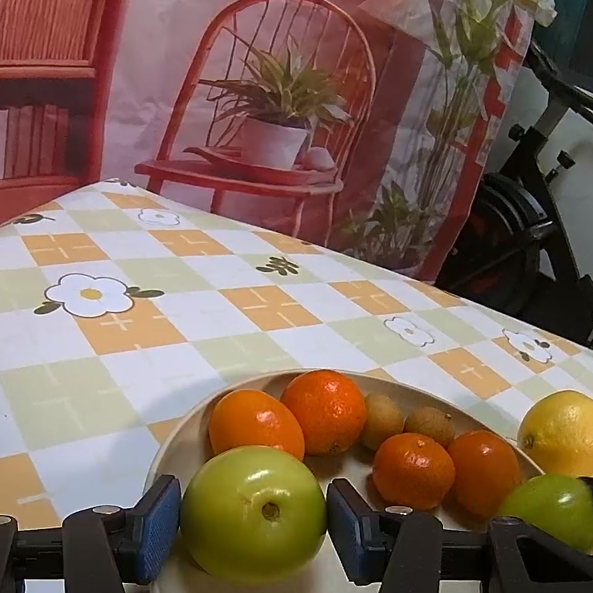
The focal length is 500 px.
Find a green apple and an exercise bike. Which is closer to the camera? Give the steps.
Green apple: at (251, 513), depth ≈ 13.4 cm
Exercise bike: at (514, 225), depth ≈ 120.2 cm
Compare the depths: 13.4 < 120.2
Closer to the camera: green apple
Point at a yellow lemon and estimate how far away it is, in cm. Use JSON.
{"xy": [562, 435], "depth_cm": 22.9}
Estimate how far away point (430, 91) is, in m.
0.920
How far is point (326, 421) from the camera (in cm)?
20.4
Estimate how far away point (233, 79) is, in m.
0.694
